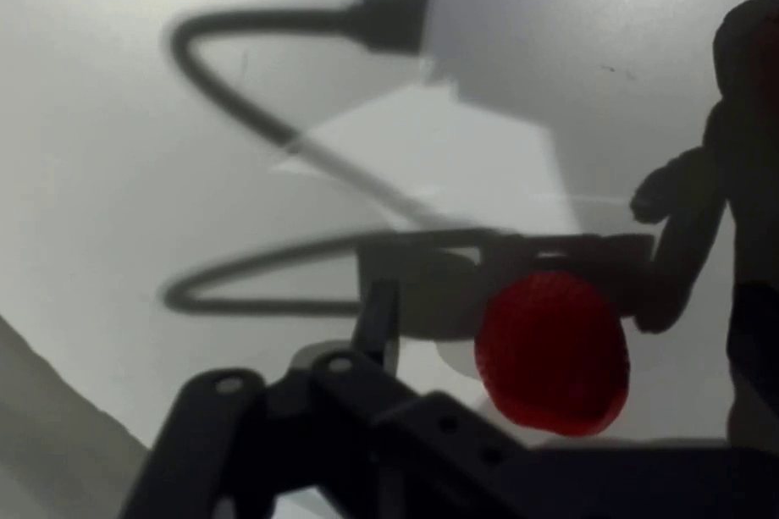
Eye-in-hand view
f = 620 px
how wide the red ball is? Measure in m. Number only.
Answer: 0.042
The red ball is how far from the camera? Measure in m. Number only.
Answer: 0.163
